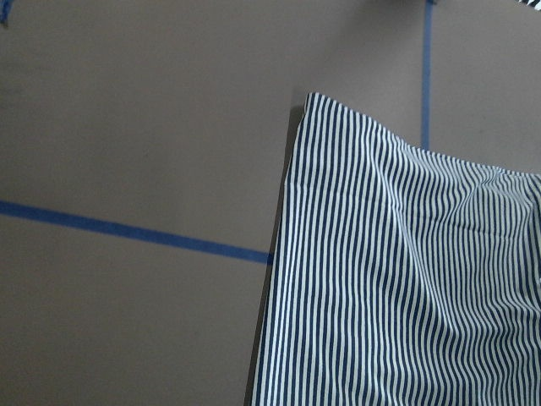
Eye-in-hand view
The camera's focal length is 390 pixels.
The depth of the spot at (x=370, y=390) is 32.2 centimeters.
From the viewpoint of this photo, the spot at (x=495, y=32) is 48.0 centimeters away.
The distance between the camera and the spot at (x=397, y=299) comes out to 34.9 centimeters.
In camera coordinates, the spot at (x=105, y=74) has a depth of 32.2 centimeters.
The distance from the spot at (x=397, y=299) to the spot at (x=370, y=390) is 8.0 centimeters.
